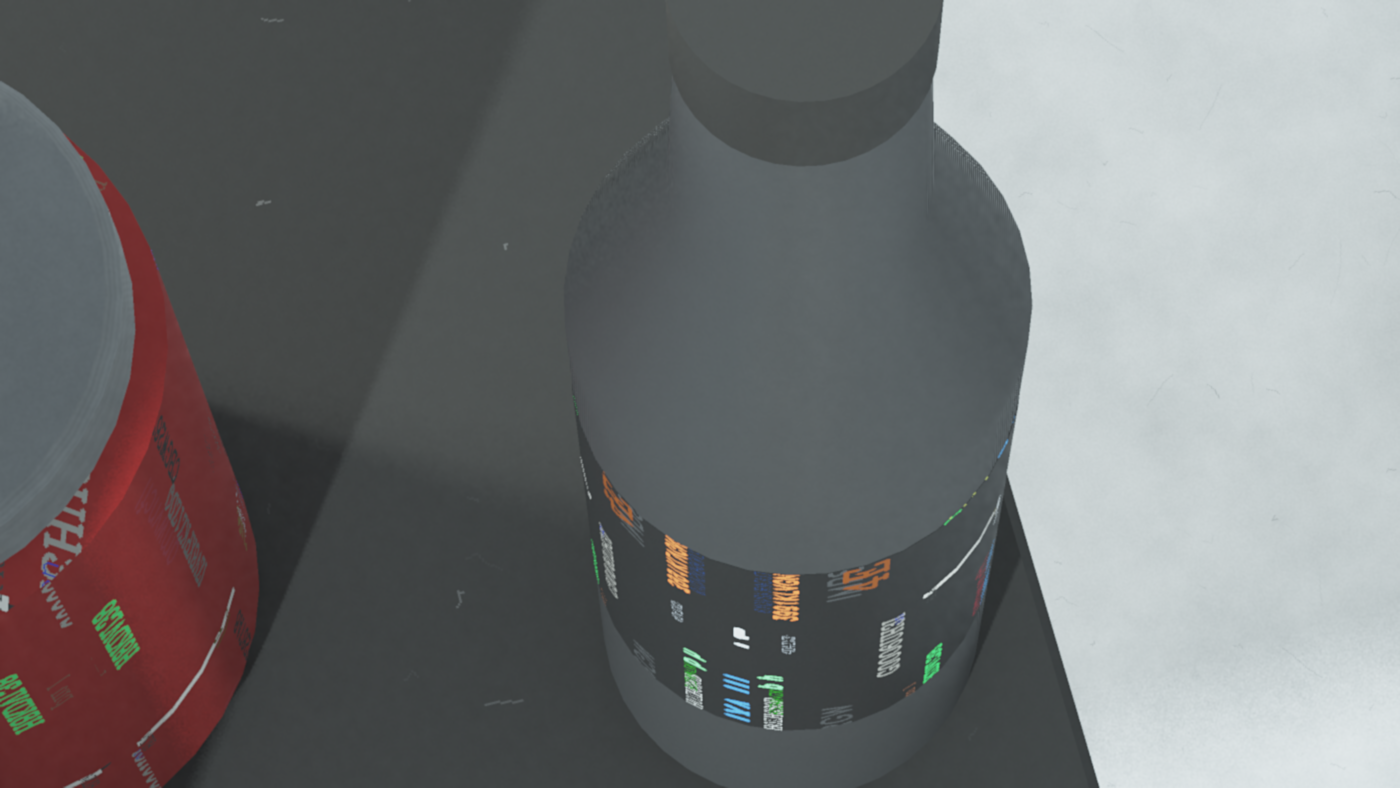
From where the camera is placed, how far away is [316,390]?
2.179ft

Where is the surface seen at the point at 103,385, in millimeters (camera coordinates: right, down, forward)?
(-77, -1, 526)

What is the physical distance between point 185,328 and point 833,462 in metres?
0.20

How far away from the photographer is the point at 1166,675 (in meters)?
1.49

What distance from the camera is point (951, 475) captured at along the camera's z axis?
1.693 ft

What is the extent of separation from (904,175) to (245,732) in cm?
22.2

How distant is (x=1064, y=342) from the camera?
5.046ft

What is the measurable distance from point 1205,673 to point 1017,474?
10.2 centimetres

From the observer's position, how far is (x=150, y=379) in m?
0.54

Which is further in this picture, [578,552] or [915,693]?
[578,552]

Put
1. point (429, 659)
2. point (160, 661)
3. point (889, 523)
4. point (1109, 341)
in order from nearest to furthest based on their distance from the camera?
1. point (889, 523)
2. point (160, 661)
3. point (429, 659)
4. point (1109, 341)

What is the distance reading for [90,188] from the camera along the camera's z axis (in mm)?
535

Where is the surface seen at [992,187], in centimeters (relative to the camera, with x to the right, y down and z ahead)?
(3.7, -2.6, 51.8)

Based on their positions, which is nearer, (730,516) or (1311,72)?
(730,516)

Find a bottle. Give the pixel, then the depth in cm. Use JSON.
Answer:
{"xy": [796, 393], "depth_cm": 49.1}

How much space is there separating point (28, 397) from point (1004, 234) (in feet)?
0.42

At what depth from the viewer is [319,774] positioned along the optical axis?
642mm

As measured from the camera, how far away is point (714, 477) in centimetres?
50.7
